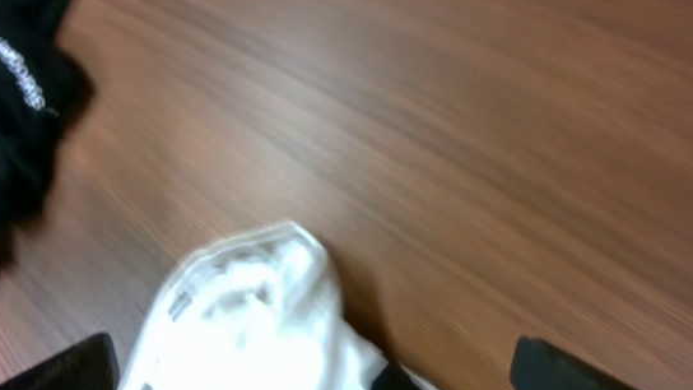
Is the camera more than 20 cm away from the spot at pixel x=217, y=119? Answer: yes
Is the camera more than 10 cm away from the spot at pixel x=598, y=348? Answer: yes
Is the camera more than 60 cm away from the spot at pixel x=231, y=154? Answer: no
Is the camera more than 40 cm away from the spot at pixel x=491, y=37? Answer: no
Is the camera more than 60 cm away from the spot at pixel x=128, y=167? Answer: no
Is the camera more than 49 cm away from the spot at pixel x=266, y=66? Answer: no
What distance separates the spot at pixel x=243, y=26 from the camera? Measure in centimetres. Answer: 27.2 cm
